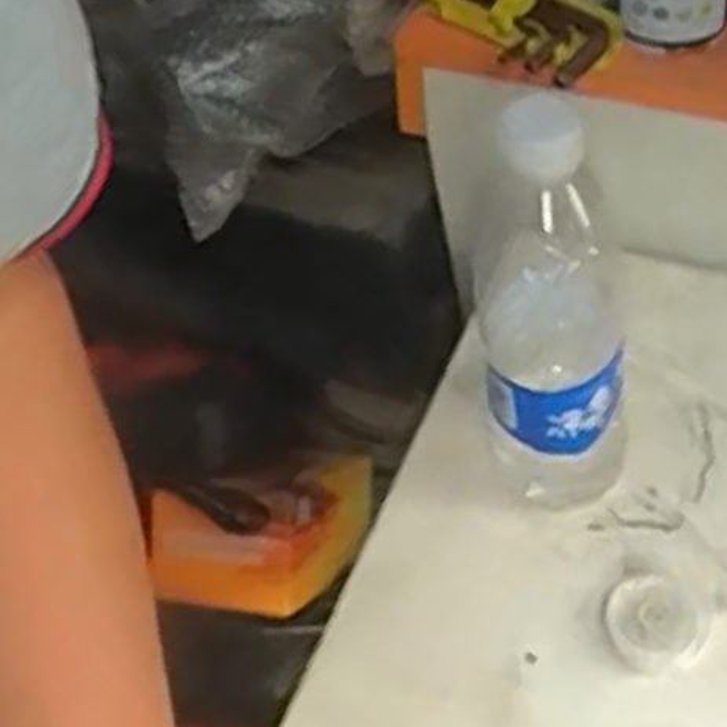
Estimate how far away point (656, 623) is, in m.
0.536
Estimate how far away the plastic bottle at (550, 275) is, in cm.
53.4
